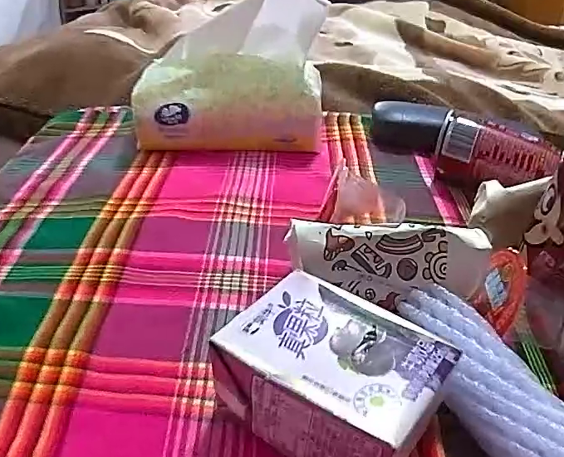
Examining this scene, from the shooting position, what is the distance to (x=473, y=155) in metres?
0.317

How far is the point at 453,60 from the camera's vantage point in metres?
0.980

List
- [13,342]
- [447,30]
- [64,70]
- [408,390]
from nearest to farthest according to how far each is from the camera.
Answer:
[408,390]
[13,342]
[64,70]
[447,30]

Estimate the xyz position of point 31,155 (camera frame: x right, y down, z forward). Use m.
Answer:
(-0.196, -0.067, 0.373)

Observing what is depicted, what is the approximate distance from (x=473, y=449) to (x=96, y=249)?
0.672 feet

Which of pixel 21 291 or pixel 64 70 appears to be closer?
pixel 21 291

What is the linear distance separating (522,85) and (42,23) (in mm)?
1910

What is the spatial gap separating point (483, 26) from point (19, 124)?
4.302 feet

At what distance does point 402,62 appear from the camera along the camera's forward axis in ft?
2.663

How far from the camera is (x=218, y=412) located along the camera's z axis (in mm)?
176

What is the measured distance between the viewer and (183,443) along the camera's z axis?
164 mm

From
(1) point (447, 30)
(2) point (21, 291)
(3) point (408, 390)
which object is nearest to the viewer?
(3) point (408, 390)

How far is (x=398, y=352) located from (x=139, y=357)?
0.343 feet

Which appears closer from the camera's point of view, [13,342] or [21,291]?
[13,342]

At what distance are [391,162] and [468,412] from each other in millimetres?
235

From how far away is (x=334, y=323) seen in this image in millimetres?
168

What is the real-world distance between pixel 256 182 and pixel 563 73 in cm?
82.1

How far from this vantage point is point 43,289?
232mm

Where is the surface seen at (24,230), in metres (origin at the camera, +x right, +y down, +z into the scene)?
(-0.151, -0.005, 0.278)

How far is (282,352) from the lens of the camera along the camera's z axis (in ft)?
0.514

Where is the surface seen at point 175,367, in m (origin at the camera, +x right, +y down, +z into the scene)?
(-0.042, 0.054, 0.193)

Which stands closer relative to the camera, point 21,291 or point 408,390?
point 408,390

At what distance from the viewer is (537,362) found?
0.204 m
